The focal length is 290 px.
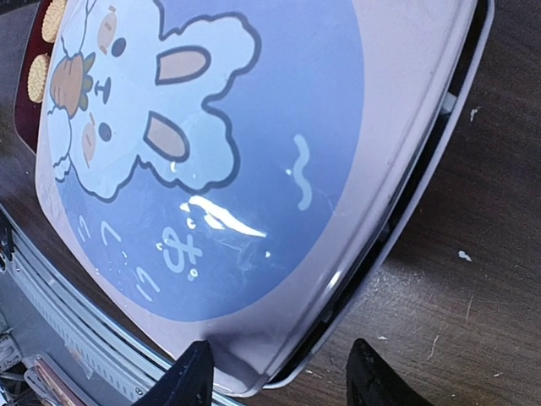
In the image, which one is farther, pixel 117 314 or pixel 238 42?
pixel 117 314

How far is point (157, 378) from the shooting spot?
223 mm

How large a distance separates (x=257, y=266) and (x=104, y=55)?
0.317 ft

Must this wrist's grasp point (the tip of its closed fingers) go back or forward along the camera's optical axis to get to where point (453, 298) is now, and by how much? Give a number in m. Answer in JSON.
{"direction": "forward", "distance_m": 0.032}

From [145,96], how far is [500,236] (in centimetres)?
16.4

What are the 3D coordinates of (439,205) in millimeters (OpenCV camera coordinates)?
(78, 2, 120)

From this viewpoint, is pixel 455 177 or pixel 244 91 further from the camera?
pixel 455 177

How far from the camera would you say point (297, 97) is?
6.5cm

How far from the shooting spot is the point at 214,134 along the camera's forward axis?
0.074 metres

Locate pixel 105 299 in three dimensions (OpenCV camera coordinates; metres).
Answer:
(-0.159, 0.093, 0.227)

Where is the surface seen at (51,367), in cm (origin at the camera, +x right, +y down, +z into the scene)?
(-37.7, 28.0, 32.3)

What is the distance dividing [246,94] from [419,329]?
14.6cm

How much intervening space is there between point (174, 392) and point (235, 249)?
43 millimetres

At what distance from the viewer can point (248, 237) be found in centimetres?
7.5

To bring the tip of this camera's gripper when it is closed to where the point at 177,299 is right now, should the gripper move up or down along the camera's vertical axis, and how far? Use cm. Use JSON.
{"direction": "up", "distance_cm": 2.1}

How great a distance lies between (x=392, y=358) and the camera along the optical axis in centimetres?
14.2

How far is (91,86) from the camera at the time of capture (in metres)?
0.092

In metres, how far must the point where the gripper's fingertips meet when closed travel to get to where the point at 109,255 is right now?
0.078

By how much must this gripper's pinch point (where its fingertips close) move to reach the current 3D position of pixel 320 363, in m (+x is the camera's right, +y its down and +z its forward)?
(0.027, 0.047, 0.066)

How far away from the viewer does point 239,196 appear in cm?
7.4

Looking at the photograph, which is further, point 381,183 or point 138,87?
point 138,87

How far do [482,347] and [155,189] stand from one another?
0.185m

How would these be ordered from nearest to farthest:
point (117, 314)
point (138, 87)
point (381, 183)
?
point (381, 183)
point (138, 87)
point (117, 314)

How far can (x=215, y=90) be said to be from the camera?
0.235 ft

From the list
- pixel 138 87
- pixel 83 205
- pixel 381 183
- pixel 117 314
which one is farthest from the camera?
pixel 117 314

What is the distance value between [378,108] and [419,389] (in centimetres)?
17.6

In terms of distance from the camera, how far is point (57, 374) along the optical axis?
31.8 centimetres
